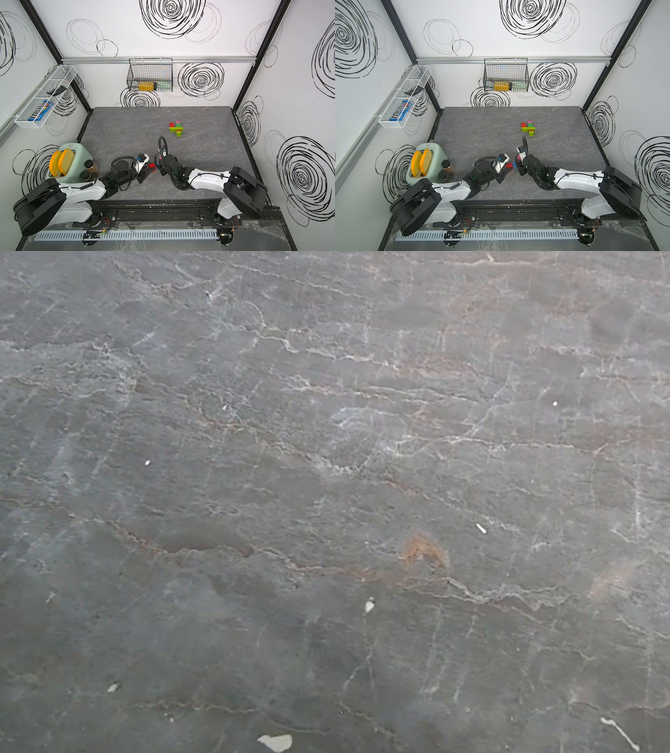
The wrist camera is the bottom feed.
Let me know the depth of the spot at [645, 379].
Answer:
~9.7 inches
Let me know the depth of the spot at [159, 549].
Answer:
~10.3 inches
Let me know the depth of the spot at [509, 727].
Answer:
~7.1 inches
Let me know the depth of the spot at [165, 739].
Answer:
~8.4 inches
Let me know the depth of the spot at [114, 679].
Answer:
~9.2 inches
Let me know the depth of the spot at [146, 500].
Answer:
~10.9 inches
